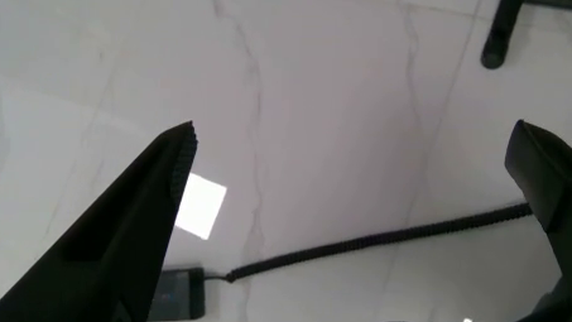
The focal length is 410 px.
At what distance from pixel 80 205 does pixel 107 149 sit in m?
0.143

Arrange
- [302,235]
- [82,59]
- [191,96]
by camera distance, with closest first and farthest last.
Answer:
[302,235], [191,96], [82,59]

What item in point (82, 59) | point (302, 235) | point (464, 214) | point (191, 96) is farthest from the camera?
point (82, 59)

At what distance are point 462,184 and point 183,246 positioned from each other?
559 millimetres

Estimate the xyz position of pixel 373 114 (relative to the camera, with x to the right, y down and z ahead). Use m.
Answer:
(0.165, -0.088, 0.764)

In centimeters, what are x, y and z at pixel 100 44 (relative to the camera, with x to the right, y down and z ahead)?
(-46.6, -29.5, 106.3)

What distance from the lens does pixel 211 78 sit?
91.6 cm

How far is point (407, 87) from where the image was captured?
748mm

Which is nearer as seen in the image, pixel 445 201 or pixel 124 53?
pixel 445 201

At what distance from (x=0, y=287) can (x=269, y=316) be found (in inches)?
27.72

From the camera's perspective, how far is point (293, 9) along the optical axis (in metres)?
0.872

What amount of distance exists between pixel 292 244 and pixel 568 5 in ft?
2.127

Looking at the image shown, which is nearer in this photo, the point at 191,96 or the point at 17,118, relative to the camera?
the point at 191,96

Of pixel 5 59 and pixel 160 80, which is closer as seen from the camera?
pixel 160 80

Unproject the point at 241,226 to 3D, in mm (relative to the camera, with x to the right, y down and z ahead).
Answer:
(-85, 129, 829)

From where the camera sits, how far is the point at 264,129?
2.773 feet

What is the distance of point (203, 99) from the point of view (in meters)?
0.914

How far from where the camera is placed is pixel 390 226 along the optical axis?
716 millimetres

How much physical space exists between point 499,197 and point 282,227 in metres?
0.391

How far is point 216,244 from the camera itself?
843mm

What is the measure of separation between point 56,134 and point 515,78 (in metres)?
1.044

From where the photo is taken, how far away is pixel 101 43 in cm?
106.2

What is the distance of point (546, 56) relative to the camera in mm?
663
